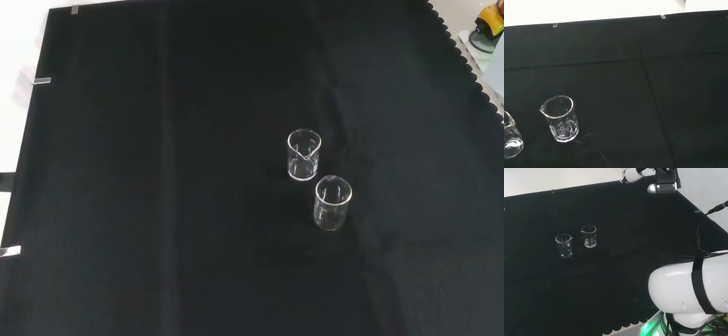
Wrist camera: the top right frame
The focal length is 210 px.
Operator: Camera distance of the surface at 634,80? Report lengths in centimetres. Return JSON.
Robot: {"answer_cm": 68}
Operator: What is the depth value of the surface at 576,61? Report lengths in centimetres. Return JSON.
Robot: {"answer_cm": 77}
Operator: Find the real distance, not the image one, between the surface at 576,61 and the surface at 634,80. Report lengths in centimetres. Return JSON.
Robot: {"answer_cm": 23}
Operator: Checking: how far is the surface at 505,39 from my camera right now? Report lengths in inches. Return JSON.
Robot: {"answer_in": 35}
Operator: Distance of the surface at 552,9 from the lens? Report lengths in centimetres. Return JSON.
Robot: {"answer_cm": 110}
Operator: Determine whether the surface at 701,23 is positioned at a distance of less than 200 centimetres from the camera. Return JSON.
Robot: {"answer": true}
